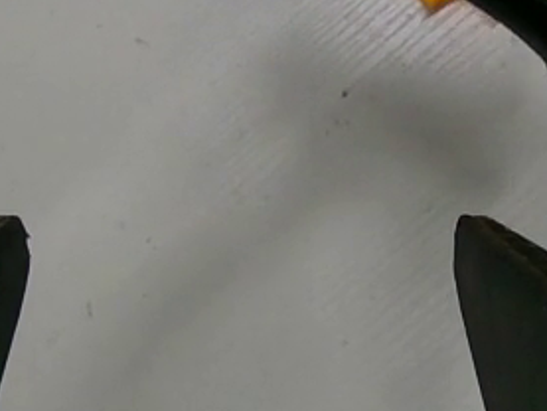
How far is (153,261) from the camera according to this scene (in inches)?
10.06

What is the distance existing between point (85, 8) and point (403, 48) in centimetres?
11.2

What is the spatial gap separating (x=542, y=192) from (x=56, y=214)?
0.525 ft

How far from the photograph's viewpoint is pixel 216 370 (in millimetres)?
250

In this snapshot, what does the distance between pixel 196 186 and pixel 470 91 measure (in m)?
0.097

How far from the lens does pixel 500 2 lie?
0.408ft

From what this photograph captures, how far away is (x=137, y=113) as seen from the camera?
262 millimetres

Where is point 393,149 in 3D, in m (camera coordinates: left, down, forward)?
(-0.040, -0.019, 0.256)

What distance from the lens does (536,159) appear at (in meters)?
0.252

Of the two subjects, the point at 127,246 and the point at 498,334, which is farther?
the point at 127,246

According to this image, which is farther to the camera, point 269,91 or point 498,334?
point 269,91

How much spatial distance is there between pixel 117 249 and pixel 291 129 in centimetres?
7.0

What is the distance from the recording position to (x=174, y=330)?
0.827ft

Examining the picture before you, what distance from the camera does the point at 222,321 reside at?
252 millimetres

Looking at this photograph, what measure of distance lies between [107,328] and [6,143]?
0.073 meters

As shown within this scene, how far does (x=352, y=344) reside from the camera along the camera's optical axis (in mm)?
248

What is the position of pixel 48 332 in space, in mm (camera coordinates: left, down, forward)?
(73, 41, 254)

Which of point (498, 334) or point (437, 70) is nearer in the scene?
point (498, 334)

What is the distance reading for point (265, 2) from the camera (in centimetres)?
26.5

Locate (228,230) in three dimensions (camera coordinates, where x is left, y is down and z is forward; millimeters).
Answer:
(15, 8, 255)

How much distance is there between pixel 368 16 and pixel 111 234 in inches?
4.48
